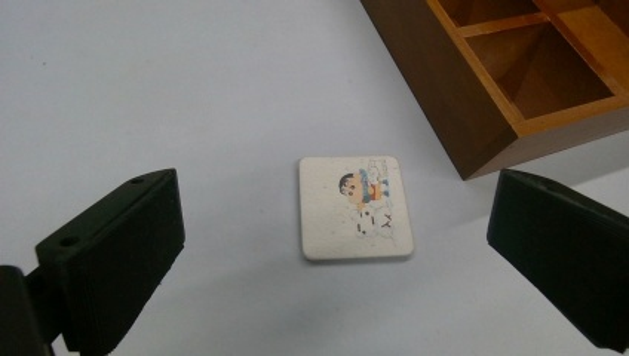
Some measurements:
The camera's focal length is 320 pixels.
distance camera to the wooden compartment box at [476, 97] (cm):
16.0
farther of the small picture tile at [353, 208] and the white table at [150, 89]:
white table
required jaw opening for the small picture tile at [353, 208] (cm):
5.8
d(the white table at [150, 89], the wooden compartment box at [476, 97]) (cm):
18.7
